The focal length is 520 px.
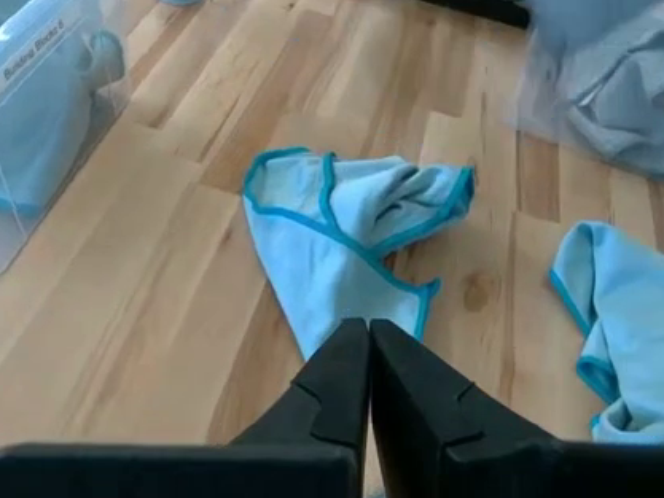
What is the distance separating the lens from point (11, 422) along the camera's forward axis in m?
0.296

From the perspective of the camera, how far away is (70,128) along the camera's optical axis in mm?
382

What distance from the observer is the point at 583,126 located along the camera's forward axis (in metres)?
0.502

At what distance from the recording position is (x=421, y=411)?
0.219 feet

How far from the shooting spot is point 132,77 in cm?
48.5

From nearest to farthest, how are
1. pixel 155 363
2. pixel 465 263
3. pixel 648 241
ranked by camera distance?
pixel 155 363 < pixel 465 263 < pixel 648 241

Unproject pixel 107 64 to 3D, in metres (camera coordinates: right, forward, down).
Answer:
(-0.176, 0.402, -0.145)

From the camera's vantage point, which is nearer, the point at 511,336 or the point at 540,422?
the point at 540,422

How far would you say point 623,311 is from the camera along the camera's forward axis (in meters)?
0.386

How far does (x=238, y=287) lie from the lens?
1.218 feet

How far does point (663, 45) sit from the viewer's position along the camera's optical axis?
413mm

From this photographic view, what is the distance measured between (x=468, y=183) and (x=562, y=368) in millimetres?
151

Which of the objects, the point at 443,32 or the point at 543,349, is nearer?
the point at 543,349

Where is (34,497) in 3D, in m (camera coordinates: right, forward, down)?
(-0.020, 0.034, 0.017)

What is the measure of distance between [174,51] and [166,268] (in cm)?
25.7

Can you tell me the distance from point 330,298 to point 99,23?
25.9 centimetres

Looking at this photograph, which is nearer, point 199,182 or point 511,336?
point 511,336

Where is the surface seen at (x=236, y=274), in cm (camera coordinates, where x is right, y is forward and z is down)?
(-7.0, 37.7, 1.9)

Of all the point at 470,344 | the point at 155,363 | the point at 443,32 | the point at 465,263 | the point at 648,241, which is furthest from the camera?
the point at 443,32

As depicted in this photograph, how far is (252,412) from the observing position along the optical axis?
1.053 feet

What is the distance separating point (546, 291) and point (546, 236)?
0.059 meters

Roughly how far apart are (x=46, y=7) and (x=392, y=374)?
315mm

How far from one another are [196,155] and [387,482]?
15.45 inches
